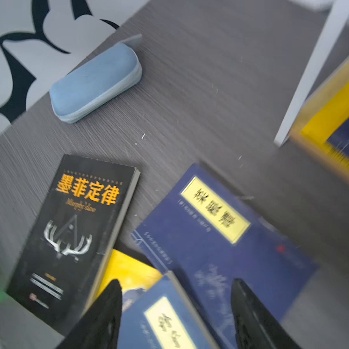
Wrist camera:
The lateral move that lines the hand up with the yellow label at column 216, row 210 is fifty-four millimetres right.
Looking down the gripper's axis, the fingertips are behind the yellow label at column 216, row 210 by one hundred forty-seven millimetres.
